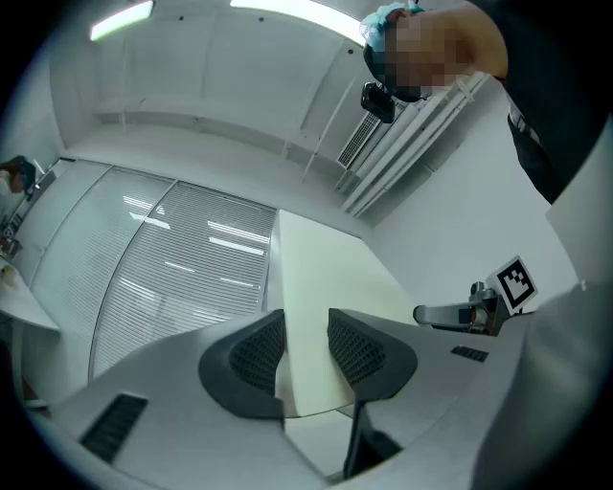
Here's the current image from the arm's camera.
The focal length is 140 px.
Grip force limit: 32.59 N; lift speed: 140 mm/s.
Report the depth value at point x=323, y=159.
Estimated at 2.15 metres.

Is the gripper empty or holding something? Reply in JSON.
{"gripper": "holding something"}

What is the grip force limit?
The grip force limit is 32.59 N.

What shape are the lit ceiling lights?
Long, narrow strips

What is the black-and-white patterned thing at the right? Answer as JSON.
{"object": "fiducial marker"}

Tell me if point x=266, y=158 is beyond 0.86 metres from the camera.
yes

For this image, is the camera closer to point x=382, y=204 or not, when compared with point x=302, y=293?
no

How far is the board near x=316, y=306 from where the picture was taken?
I'd estimate 0.12 metres.

